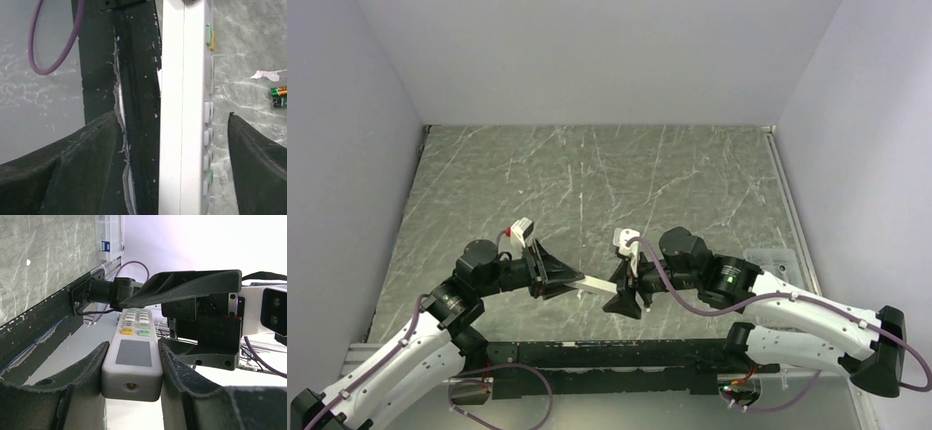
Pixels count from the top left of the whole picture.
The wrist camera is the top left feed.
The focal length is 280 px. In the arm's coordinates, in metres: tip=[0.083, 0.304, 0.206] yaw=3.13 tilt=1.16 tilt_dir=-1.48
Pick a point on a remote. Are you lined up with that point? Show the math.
Remote: at (184, 119)
Where the gripper would land if it went straight down: (215, 146)
Gap right in the picture ≈ 0.014 m (as if seen from straight overhead; perspective puts the point's pixel left of the landing spot)
Gap up in the picture ≈ -0.004 m
Picture right, in the arm's axes = (cos(yaw), sin(yaw)) = (cos(3.13), sin(3.13)) = (-1.000, 0.012)
Picture up, in the arm's axes = (-sin(yaw), cos(yaw)) = (-0.012, -1.000)
Move = gap right * picture right + gap up * picture up = 0.014 * (-1.000, 0.012) + (-0.004) * (-0.012, -1.000) = (-0.014, 0.004) m
Target = tip + move = (0.083, 0.304) + (-0.014, 0.004) = (0.069, 0.308) m
Length of the move = sqrt((-0.014)^2 + 0.004^2) = 0.015 m
Lined up (within 0.02 m)? 0.015 < 0.02, so yes
